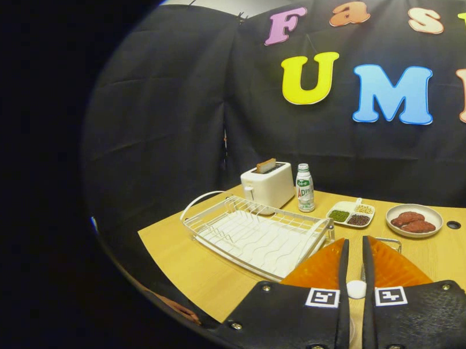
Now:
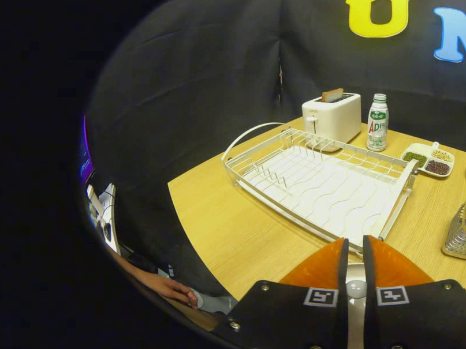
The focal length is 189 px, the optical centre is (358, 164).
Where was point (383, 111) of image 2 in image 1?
[307, 178]
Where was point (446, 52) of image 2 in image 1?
[363, 113]
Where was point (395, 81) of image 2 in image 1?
[322, 146]
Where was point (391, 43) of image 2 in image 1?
[317, 108]
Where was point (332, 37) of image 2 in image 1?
[269, 102]
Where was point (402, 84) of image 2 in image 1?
[327, 149]
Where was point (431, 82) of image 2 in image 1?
[350, 143]
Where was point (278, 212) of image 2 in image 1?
[228, 259]
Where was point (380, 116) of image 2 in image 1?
[304, 183]
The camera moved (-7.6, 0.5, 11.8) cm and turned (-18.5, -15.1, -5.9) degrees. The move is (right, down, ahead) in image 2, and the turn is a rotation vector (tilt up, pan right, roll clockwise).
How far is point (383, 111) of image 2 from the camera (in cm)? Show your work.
In image 1: (307, 178)
Lens distortion: too large to triangulate
Depth ≈ 51.2 cm
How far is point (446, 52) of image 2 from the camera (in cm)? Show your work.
In image 1: (363, 113)
Lens distortion: too large to triangulate
Depth ≈ 52.5 cm
